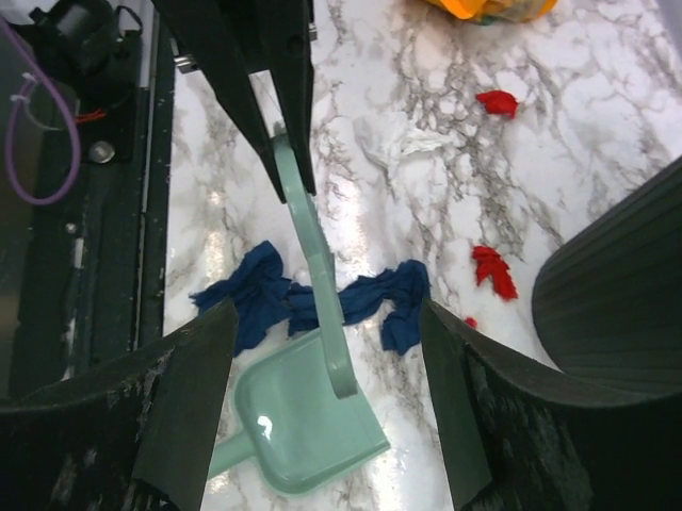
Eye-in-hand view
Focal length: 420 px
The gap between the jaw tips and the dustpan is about 33 centimeters.
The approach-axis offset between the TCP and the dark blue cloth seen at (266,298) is 17 centimeters.
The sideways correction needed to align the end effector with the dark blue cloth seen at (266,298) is 7 centimeters to the left.
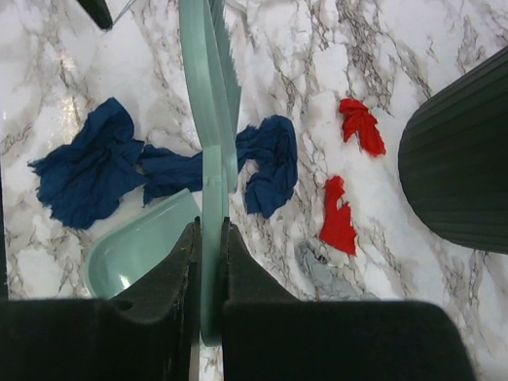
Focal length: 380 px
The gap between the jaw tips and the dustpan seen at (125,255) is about 25 centimeters.
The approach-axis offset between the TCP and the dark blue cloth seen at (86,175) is 17 centimeters.
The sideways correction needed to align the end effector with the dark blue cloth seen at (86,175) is 13 centimeters to the left.
